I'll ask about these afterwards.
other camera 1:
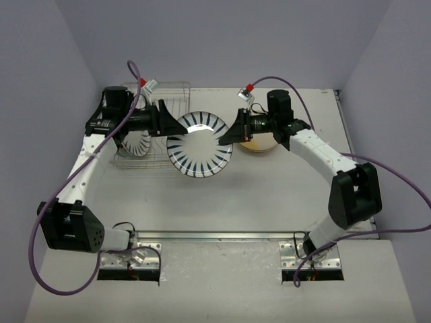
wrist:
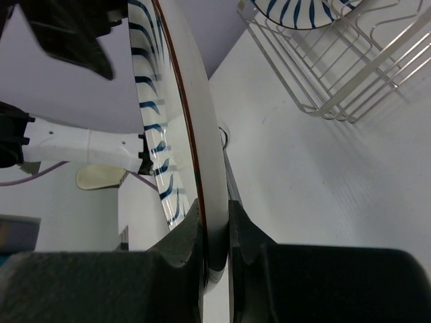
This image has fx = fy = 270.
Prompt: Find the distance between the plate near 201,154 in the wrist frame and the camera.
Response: ~99 millimetres

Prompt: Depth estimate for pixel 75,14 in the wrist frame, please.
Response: ~171 millimetres

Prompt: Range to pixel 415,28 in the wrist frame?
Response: ~227 millimetres

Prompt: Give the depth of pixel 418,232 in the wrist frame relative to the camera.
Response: ~280 millimetres

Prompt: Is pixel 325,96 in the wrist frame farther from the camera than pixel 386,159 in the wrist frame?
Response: Yep

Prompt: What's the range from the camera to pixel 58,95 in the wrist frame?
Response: ~681 millimetres

